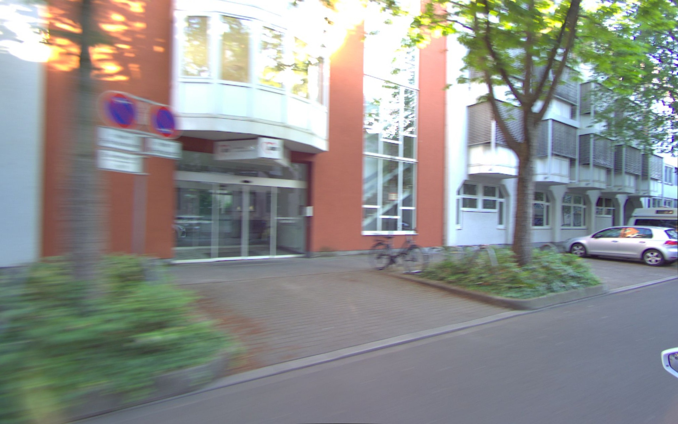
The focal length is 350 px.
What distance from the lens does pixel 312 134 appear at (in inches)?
407

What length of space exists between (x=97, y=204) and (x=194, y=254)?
7.53 m

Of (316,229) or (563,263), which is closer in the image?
(563,263)

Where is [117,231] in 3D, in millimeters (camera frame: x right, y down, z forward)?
(-5499, 395, 8539)

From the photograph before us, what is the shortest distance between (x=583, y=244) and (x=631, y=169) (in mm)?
13208

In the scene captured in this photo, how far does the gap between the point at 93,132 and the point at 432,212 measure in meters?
13.0

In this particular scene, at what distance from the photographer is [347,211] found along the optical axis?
40.4 feet

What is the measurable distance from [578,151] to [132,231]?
2251 centimetres

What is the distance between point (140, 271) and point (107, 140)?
2.46m

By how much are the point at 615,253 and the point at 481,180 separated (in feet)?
19.9

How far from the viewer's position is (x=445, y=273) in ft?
25.1

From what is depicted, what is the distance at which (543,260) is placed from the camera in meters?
7.45

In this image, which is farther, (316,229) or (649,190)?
(649,190)

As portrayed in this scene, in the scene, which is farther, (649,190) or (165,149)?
(649,190)

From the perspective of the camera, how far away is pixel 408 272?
879cm

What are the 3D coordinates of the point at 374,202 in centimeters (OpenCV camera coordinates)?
(131, -45, 1401)

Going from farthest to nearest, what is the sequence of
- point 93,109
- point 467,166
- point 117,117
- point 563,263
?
point 467,166 → point 563,263 → point 117,117 → point 93,109

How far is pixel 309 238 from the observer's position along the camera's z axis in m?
11.5

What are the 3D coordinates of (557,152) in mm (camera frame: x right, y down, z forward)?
(11074, -3080, 17849)

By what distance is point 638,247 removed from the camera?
13.9 m

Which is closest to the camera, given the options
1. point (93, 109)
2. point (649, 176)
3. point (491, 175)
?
point (93, 109)

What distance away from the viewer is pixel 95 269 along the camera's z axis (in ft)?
11.1

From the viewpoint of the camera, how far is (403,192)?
46.8ft
